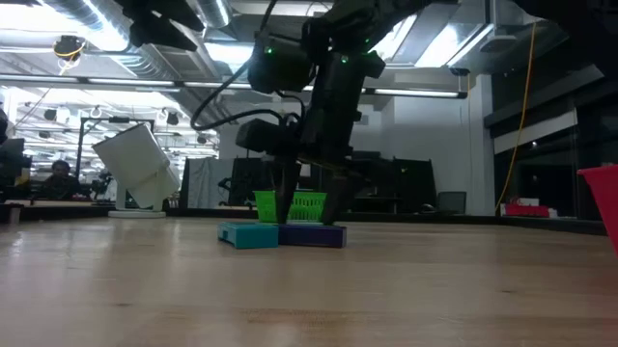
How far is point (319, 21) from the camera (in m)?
0.34
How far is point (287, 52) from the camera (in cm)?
35.0
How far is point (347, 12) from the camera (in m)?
0.34
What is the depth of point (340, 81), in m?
0.35
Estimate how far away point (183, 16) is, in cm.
44.6
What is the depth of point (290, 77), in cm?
35.8
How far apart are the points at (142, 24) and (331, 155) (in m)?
0.37
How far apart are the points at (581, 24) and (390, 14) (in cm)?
23.9
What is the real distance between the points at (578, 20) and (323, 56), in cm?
31.3
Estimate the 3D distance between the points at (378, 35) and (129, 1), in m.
0.34
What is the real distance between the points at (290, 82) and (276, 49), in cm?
3.8
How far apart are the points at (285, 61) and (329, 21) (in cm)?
6.3
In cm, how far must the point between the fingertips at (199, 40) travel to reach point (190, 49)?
2.9
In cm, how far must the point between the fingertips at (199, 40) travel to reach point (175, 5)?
6.0
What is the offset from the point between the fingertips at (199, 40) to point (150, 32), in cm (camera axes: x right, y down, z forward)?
-7.5, -1.0, -0.4
